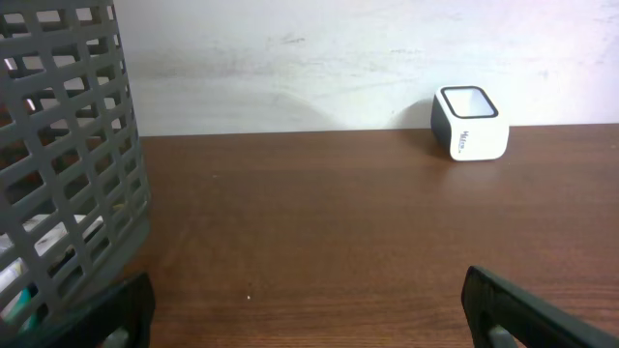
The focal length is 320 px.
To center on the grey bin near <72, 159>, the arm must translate left.
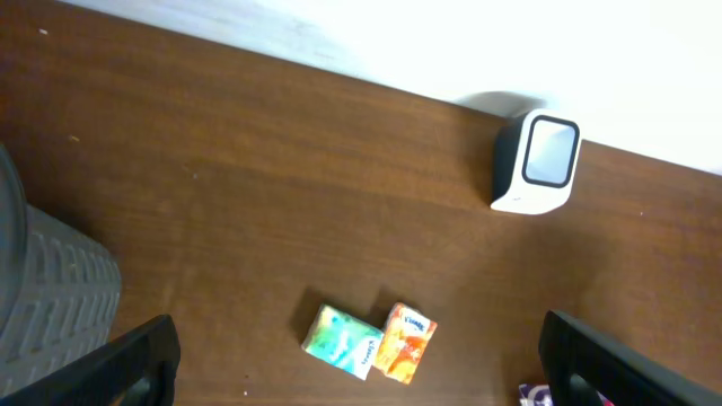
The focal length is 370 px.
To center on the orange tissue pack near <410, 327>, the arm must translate right.
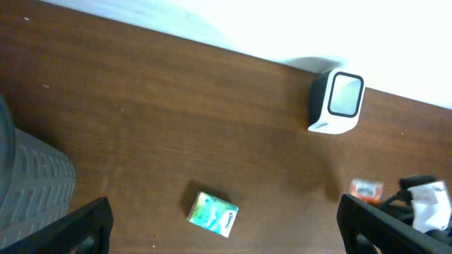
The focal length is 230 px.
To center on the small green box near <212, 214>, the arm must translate left.
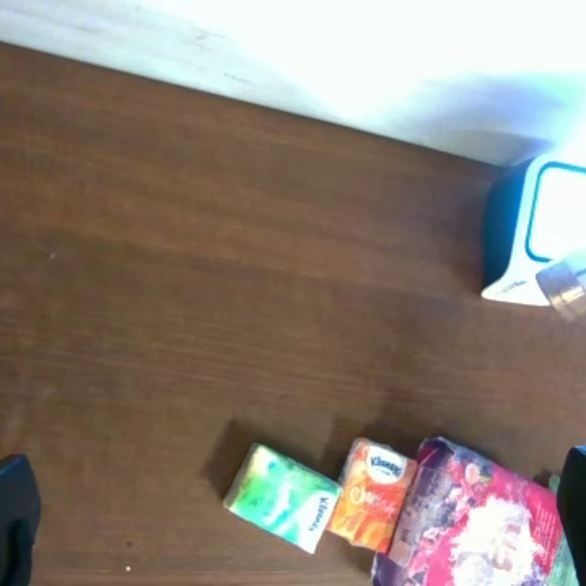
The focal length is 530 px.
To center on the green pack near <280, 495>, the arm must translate left.
